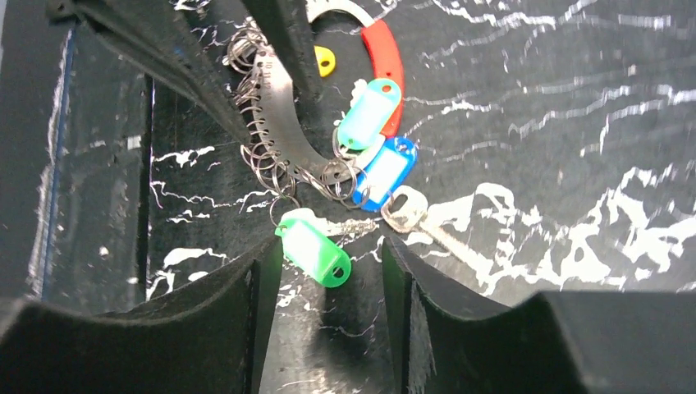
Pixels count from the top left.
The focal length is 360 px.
Q: If fog creeps into the image from the top edge, which of the yellow key at <329, 59> or the blue key at <387, 170> is swallowed first?
a) the yellow key
b) the blue key
A: a
Q: Would pushing the silver key at <407, 221> toward the gripper mean moving it rightward in the camera's view?
a) no
b) yes
A: a
